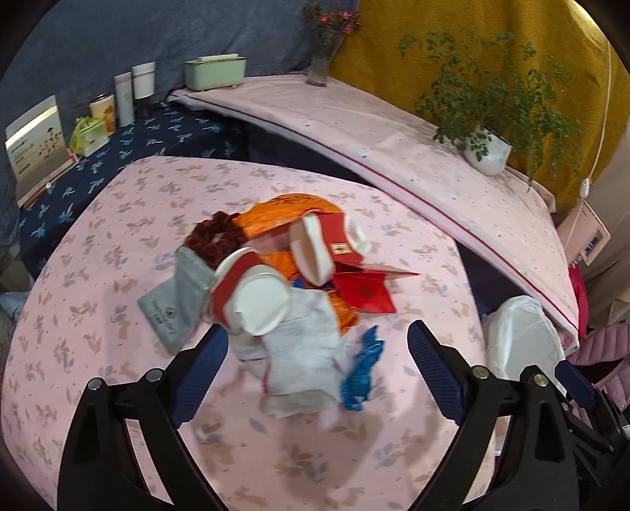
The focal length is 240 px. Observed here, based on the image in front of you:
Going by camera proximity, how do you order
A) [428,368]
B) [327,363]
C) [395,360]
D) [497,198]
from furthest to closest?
1. [497,198]
2. [395,360]
3. [327,363]
4. [428,368]

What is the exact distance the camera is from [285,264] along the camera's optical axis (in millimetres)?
275

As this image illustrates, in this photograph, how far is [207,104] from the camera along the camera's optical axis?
0.561 m

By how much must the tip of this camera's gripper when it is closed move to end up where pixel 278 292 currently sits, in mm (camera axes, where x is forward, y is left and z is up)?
(53, 28, 6)

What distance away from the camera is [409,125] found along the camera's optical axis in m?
0.706

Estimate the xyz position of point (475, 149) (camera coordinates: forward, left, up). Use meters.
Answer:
(0.570, -0.485, 0.322)

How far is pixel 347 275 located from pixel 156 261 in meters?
0.231

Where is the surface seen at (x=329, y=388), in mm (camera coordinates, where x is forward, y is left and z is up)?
(170, -10, -105)

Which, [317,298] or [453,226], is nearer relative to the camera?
[317,298]

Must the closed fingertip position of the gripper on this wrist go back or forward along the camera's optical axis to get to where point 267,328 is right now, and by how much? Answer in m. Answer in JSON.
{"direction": "forward", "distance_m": 0.051}

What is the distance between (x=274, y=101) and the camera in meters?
0.601

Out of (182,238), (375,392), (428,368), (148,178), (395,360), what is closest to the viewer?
(428,368)

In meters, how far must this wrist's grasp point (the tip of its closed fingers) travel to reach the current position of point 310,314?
0.062

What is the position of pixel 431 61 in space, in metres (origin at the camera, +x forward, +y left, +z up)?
(0.658, -0.465, 0.783)

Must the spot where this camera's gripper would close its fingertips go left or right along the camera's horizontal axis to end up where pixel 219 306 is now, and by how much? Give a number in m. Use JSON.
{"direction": "left", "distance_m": 0.080}

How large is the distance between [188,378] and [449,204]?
457 millimetres

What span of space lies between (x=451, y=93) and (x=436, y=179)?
1.087ft

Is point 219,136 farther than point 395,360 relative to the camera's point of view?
Yes

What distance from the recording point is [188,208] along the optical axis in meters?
0.319

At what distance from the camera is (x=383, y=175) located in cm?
42.3

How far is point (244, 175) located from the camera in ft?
1.270

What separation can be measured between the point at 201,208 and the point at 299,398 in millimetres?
284

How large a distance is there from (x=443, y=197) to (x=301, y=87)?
29.37 inches

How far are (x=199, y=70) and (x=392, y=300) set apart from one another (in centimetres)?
81.4

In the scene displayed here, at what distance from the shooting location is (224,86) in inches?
25.02

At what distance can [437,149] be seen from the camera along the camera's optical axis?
61.1 centimetres

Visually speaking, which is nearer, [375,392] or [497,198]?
[375,392]
